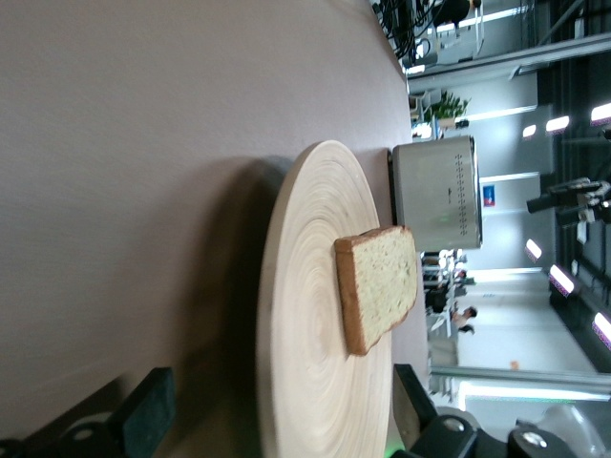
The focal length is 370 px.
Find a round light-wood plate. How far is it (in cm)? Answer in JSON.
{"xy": [323, 395], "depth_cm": 29.7}
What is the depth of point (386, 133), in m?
0.830
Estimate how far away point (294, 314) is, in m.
0.255
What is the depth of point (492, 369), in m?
1.440
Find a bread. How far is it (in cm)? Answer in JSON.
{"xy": [376, 261], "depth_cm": 37.1}
